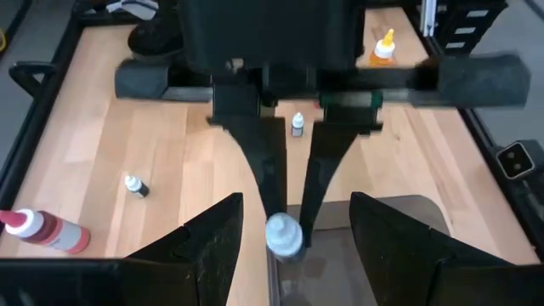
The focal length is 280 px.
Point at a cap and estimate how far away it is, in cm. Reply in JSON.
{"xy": [283, 235], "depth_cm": 12.5}
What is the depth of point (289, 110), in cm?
47.9
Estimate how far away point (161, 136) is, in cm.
45.5
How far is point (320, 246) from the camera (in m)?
0.365
